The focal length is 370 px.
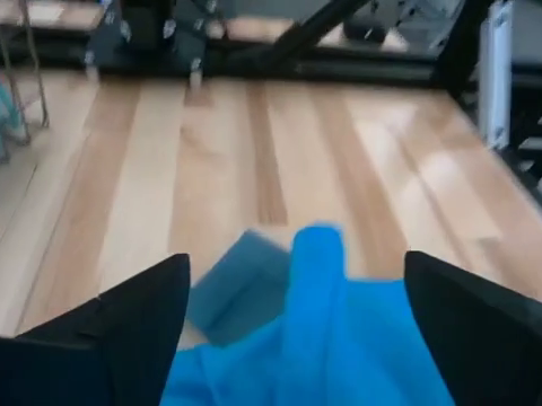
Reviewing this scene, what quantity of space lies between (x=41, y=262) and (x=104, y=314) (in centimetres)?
20.4

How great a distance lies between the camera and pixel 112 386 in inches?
2.44

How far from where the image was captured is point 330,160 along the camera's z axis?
13.53 inches

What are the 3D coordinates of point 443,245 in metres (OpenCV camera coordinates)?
(0.136, 0.033, 0.288)

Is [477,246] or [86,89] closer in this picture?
[477,246]

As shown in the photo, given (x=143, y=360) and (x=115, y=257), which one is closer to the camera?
(x=143, y=360)

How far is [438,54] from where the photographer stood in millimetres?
463

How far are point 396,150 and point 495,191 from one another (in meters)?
0.098

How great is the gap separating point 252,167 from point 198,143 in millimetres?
57

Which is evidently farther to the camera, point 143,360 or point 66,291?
point 66,291

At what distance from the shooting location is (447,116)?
0.429 meters

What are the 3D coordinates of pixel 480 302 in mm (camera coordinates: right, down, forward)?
(43, 21, 75)

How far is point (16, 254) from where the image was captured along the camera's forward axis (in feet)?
0.769

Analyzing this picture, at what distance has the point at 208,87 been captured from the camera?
407 mm

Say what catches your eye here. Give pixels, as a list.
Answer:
- cloth (300,328)

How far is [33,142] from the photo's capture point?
31.0 centimetres

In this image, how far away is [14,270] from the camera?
0.227m
